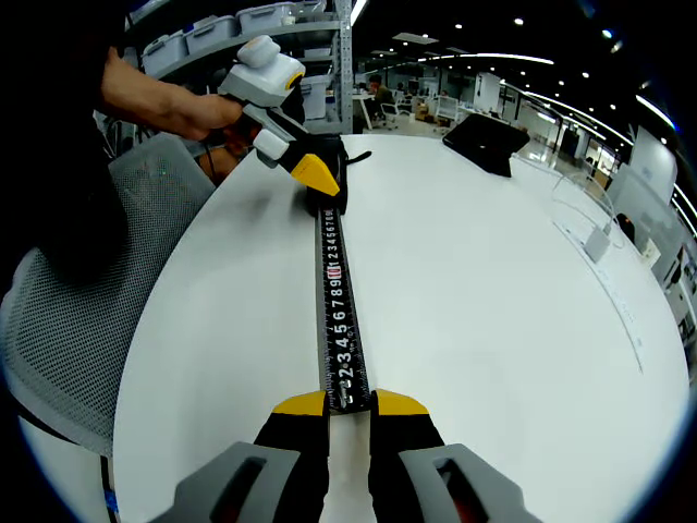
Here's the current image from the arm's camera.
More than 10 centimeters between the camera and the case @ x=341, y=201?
Yep.

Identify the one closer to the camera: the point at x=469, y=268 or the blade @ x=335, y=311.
The blade @ x=335, y=311.

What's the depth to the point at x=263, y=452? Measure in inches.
Approximately 2.0 inches.

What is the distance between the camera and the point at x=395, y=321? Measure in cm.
Approximately 16.2 centimeters.

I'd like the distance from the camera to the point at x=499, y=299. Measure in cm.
Approximately 17.4 centimeters.

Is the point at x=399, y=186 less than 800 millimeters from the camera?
Yep.

